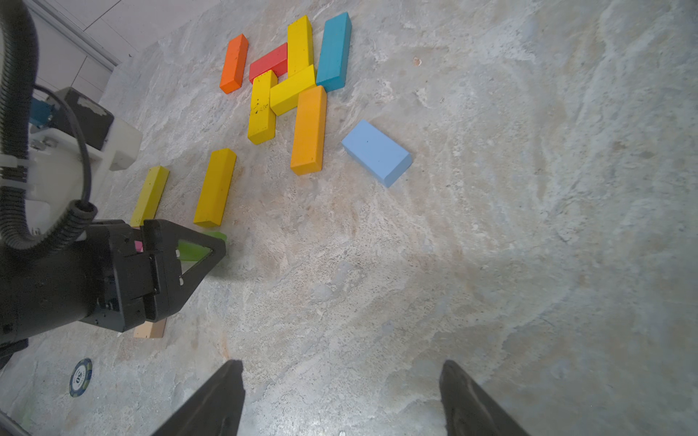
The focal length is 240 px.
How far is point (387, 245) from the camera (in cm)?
19.4
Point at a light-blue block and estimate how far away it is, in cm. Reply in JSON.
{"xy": [384, 158], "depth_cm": 20.1}
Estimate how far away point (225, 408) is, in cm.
8.1
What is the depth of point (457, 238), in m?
0.175
